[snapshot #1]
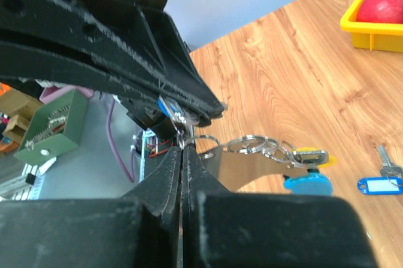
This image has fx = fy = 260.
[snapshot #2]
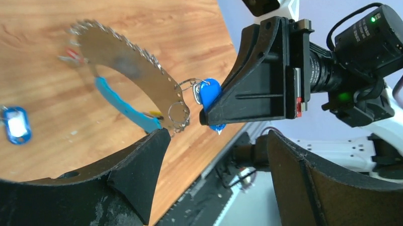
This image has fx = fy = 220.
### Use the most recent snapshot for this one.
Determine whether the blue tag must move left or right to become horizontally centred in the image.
Right.

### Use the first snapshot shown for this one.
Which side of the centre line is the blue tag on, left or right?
Right.

